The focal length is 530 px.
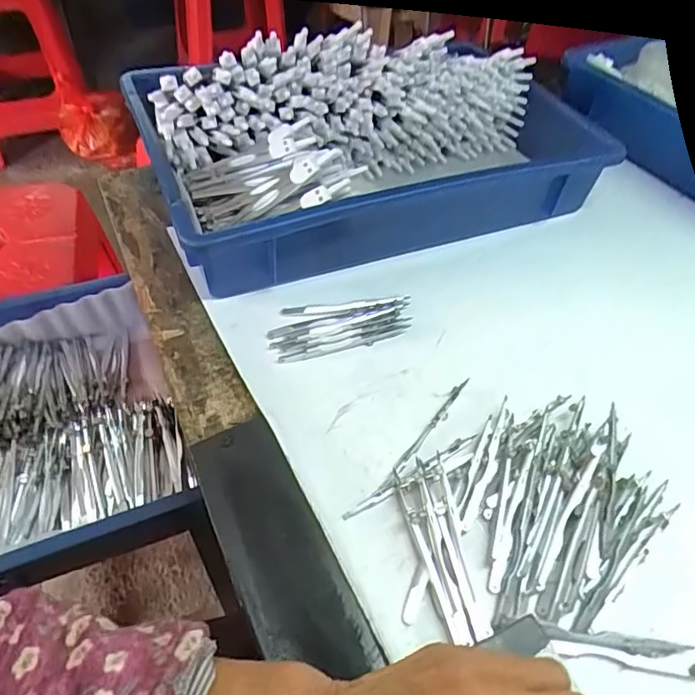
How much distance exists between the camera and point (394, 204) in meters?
0.432

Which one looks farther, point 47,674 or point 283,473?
point 283,473

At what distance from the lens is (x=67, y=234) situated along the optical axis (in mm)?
766

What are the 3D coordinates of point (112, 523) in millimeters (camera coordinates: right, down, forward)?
(-188, 141, 425)

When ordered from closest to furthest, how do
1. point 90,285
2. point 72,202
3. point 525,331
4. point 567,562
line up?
point 567,562
point 525,331
point 90,285
point 72,202

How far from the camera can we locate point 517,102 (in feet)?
1.972

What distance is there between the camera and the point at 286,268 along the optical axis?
44.4cm

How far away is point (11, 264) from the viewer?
0.732m

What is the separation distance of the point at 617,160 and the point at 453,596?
1.422ft

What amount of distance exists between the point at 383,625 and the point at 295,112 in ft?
1.440

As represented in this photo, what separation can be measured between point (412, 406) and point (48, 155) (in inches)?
92.55

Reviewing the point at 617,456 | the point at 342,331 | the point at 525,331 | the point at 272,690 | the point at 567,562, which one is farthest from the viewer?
the point at 525,331

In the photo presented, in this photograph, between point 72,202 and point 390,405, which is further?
point 72,202

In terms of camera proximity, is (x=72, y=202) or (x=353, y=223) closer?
(x=353, y=223)

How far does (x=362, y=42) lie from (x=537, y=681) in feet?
1.623

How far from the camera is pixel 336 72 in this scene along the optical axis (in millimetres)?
486

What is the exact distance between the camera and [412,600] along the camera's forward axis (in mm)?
301

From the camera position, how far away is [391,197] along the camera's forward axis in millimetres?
427

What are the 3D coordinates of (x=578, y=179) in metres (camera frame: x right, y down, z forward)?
(0.223, -0.162, 0.515)

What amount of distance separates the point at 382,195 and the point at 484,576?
282 millimetres

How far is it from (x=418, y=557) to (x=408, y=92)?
43.5cm

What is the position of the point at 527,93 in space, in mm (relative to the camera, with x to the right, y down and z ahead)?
(199, -282, 591)

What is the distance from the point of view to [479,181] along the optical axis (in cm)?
45.9
